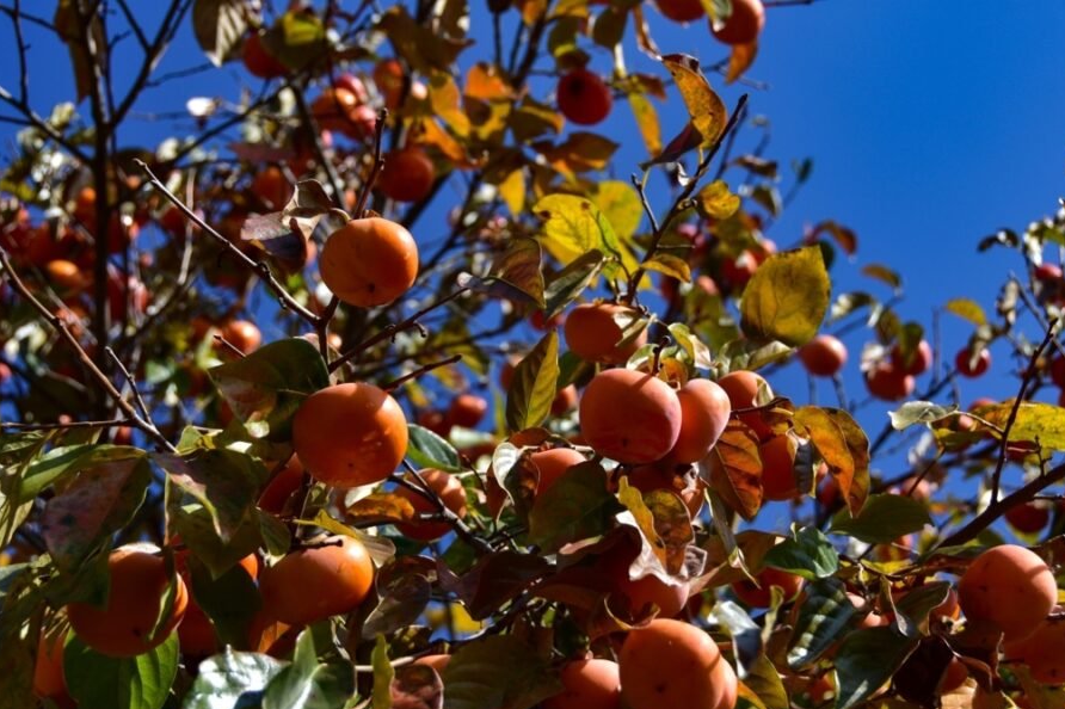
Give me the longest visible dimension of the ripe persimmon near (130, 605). 6.4 centimeters.
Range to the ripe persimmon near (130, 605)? 99.4 centimeters.
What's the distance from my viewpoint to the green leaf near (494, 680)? 100.9 centimeters.
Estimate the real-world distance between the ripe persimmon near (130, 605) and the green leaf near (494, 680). 21.8 centimeters.
